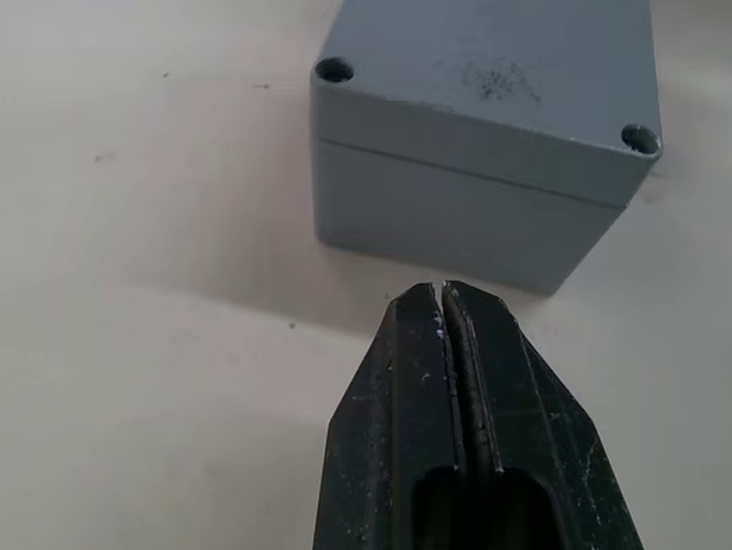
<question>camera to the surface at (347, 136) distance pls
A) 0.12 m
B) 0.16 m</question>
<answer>A</answer>
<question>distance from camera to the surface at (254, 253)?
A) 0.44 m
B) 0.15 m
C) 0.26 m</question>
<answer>B</answer>
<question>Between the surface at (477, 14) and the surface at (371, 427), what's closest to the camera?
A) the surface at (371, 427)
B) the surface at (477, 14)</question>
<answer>A</answer>
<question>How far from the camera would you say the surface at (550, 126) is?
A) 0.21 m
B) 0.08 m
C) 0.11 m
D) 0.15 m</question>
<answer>C</answer>
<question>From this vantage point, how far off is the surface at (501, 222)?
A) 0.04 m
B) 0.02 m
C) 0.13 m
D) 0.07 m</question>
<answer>C</answer>
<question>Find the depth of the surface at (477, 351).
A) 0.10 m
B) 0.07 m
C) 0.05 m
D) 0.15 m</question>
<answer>B</answer>
